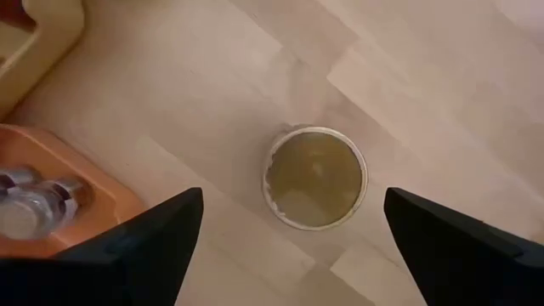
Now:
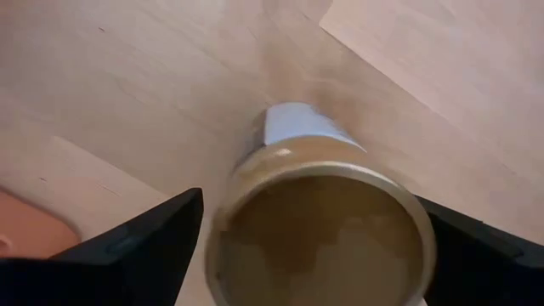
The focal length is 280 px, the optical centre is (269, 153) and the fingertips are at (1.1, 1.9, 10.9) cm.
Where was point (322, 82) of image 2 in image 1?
[325, 113]
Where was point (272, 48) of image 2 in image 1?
[296, 91]
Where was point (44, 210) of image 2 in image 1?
[123, 186]
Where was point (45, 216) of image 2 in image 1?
[125, 190]
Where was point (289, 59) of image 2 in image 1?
[306, 98]
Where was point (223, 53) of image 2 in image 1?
[264, 91]
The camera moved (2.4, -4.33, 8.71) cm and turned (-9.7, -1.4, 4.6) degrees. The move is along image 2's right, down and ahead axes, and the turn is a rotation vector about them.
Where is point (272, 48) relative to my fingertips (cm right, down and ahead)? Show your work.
Same point in image 1: (296, 91)
Lens distortion: small
Without the rotation = (296, 91) rotated by (9.7, 1.4, -4.6) degrees = (297, 36)
Shift in x = 297 - 272 = 25 px
Pixels from centre = 297 - 269 = 28 px
Depth = (focal length * move right - pixels from centre * move ahead) / shift = (280 * 2.4 - 28 * 8.71) / 25 = (672 - 243.88) / 25 = 428.12 / 25 = 17.1 cm
Right of the camera = (x - centre x) * depth / focal length = (272 - 269) * 17.1 / 280 = 0.2 cm
Down from the camera = (y - centre y) * depth / focal length = (48 - 153) * 17.1 / 280 = -6.4 cm
From the fingertips = (right, down, depth) - fingertips = (0.2, -6.4, 17.1) - (1.1, 1.9, 10.9) = (-0.9, -8.3, 6.2) cm
Between the fingers? no
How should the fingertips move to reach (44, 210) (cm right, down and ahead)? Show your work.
Same point in image 1: (123, 186)
Lens distortion: small
Without the rotation = (123, 186) rotated by (9.7, 1.4, -4.6) degrees = (134, 149)
Shift in x = 134 - 44 = 90 px
Pixels from centre = 134 - 269 = -135 px
Depth = (focal length * move right - pixels from centre * move ahead) / shift = (280 * 2.4 - (-135) * 8.71) / 90 = (672 - (-1175.85)) / 90 = 1847.85 / 90 = 20.5 cm
Right of the camera ~ -16.7 cm
Down from the camera ~ 4.3 cm
From the fingertips = (right, down, depth) - fingertips = (-16.7, 4.3, 20.5) - (1.1, 1.9, 10.9) = (-17.8, 2.4, 9.6) cm
Between the fingers? no
